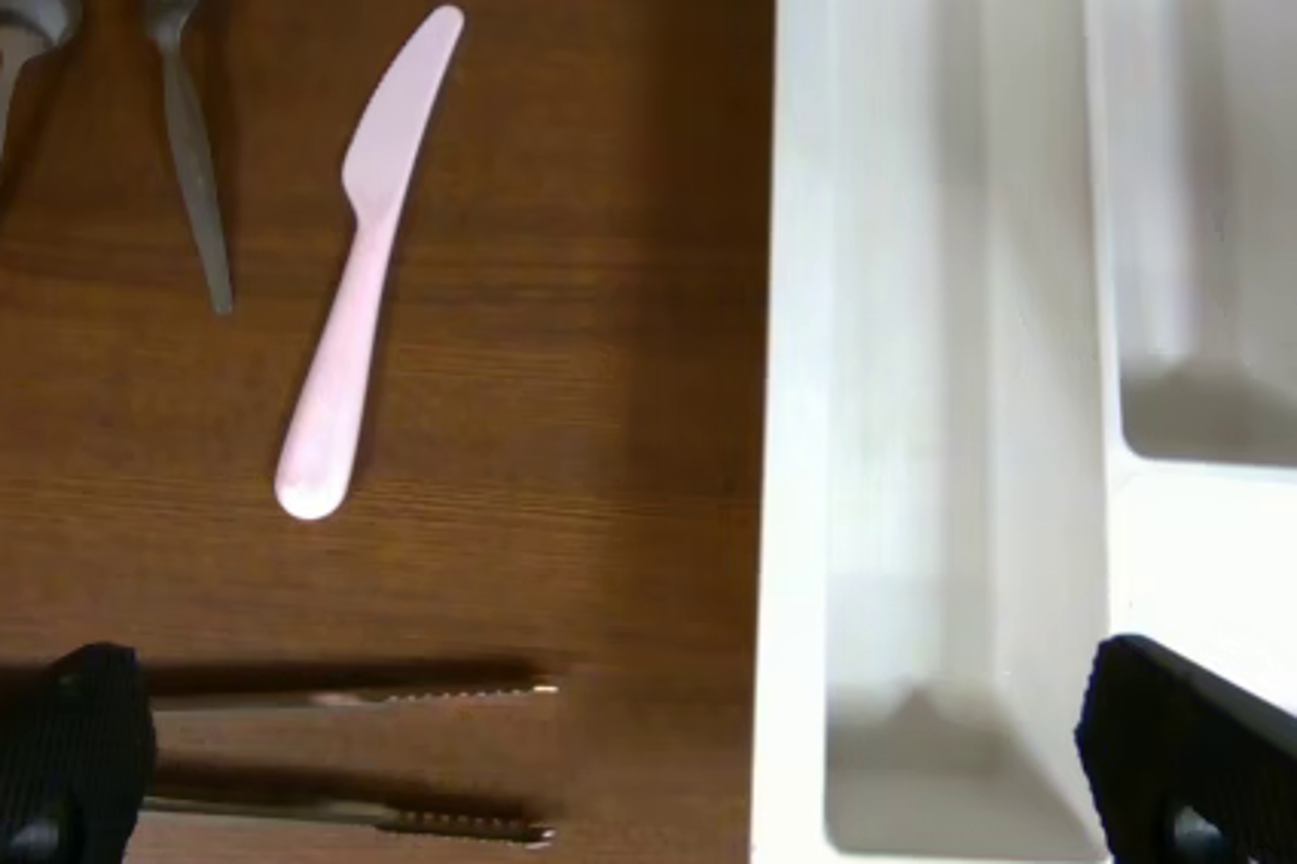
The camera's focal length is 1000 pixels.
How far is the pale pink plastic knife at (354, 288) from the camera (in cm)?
32.5
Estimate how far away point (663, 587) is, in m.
0.297
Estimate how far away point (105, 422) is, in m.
0.304
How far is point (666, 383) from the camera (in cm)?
31.0
